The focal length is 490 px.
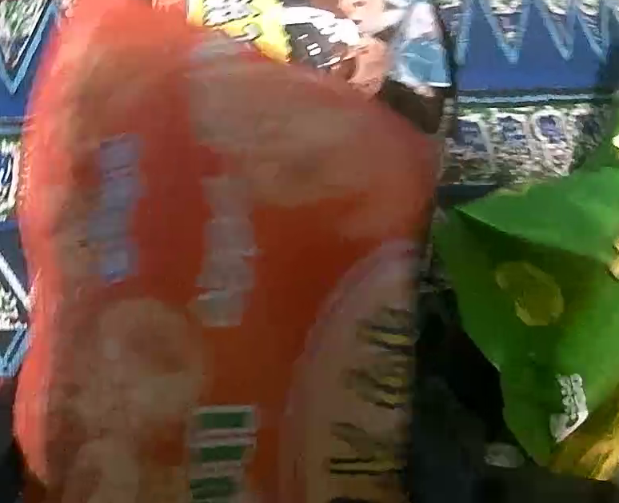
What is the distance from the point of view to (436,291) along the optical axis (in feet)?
0.451

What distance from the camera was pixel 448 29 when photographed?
0.488 ft

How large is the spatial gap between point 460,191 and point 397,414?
79 mm

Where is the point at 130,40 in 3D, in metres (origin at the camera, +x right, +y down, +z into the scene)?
(-0.028, -0.034, 0.071)

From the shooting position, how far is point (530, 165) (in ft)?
0.490

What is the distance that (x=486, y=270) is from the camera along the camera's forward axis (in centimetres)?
10.3

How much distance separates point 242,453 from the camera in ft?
0.242

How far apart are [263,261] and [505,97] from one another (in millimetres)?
119

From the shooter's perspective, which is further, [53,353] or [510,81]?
[510,81]

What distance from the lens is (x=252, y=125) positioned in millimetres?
74

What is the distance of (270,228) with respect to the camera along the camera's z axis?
0.246 feet

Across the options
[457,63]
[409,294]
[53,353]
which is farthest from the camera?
[457,63]

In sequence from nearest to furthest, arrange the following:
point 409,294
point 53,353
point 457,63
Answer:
point 53,353
point 409,294
point 457,63

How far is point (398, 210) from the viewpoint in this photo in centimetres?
8.3

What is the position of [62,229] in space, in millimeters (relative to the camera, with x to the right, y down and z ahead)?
(-37, -3, 67)

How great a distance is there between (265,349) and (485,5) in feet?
0.469

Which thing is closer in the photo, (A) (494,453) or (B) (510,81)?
(A) (494,453)

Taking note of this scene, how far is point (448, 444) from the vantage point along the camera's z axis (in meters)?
0.080

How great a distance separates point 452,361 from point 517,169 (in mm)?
64

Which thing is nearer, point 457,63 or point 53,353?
point 53,353

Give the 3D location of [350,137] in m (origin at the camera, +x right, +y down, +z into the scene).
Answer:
(0.007, -0.019, 0.081)
